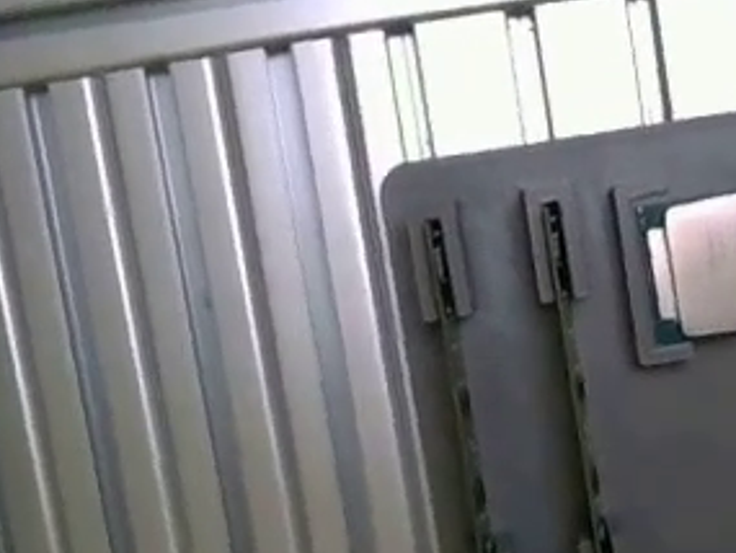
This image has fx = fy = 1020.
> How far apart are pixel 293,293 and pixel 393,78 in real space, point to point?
approximately 78 mm
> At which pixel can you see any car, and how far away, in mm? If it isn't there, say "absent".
absent
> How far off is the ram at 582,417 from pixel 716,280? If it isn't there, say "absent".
approximately 61 mm
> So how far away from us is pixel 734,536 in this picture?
approximately 321 mm
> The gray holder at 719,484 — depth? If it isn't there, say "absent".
approximately 321 mm
